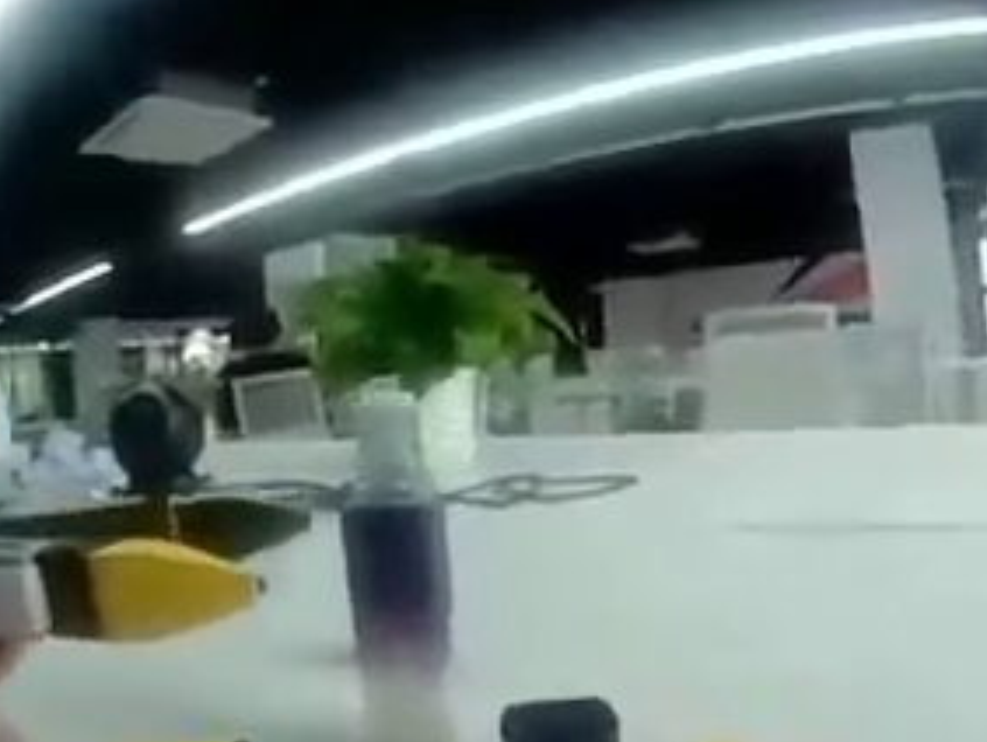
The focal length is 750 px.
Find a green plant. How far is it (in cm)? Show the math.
Position in the image: (432, 309)
Edge pixels: (409, 239), (448, 373)
Apparent span = √((448 - 409)² + (373 - 239)²) = 140 px
Actual span ≈ 18.9 cm
Depth = focal length × actual span / apparent span = 750 × 18.9 / 140 = 101.2 cm
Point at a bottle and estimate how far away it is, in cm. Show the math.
Position in the image: (393, 516)
Edge pixels: (347, 579), (449, 572)
Apparent span = √((449 - 347)² + (579 - 572)²) = 102 px
Actual span ≈ 3.1 cm
Depth = focal length × actual span / apparent span = 750 × 3.1 / 102 = 22.8 cm
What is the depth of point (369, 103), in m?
4.147
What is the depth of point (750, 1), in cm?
320.2
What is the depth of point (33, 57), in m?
2.968
